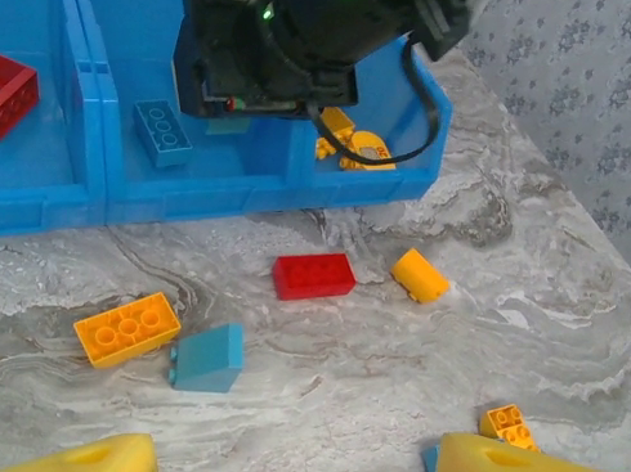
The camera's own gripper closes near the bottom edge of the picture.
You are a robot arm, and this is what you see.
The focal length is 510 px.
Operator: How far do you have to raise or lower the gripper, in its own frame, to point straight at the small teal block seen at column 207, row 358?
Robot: down: 12.4 cm
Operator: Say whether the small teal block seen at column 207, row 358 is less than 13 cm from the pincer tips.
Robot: nope
